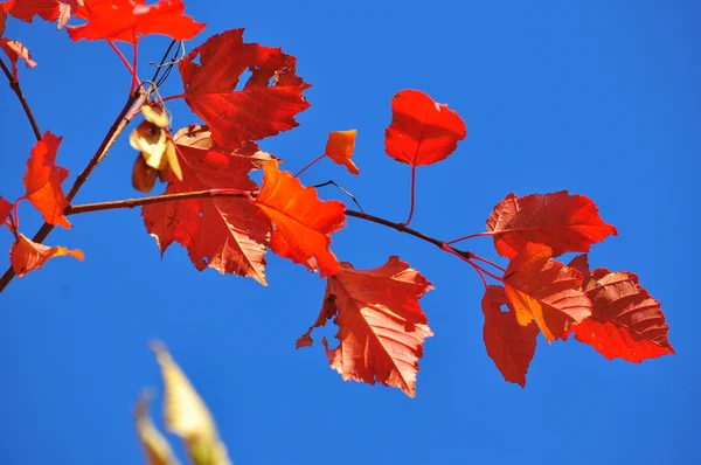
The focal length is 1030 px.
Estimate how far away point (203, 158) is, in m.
0.41
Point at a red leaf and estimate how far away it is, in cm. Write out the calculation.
Pixel: (215, 216)
Opposite edges: (186, 127), (235, 273)
Size in the image = sqrt((235 - 186)^2 + (273 - 127)^2) = 154 px
True size: about 6.1 cm
Distance from the camera = focal length * true size / size in the image = 1030 * 6.1 / 154 = 40.8 cm
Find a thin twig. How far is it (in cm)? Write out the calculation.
Pixel: (250, 196)
Opposite edges: (68, 207), (471, 256)
Size in the image = sqrt((471 - 68)^2 + (256 - 207)^2) = 406 px
True size: about 14.1 cm
Distance from the camera = focal length * true size / size in the image = 1030 * 14.1 / 406 = 35.8 cm
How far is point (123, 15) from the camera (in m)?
0.35
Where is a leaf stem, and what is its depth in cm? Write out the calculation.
Pixel: (413, 186)
Opposite edges: (408, 224), (415, 165)
Size in the image = sqrt((415 - 408)^2 + (224 - 165)^2) = 59 px
True size: about 2.4 cm
Distance from the camera = focal length * true size / size in the image = 1030 * 2.4 / 59 = 41.9 cm
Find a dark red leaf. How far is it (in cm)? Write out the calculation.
Pixel: (547, 223)
Opposite edges: (487, 223), (615, 228)
Size in the image = sqrt((615 - 487)^2 + (228 - 223)^2) = 128 px
True size: about 5.4 cm
Distance from the camera = focal length * true size / size in the image = 1030 * 5.4 / 128 = 43.5 cm
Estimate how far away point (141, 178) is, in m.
0.33
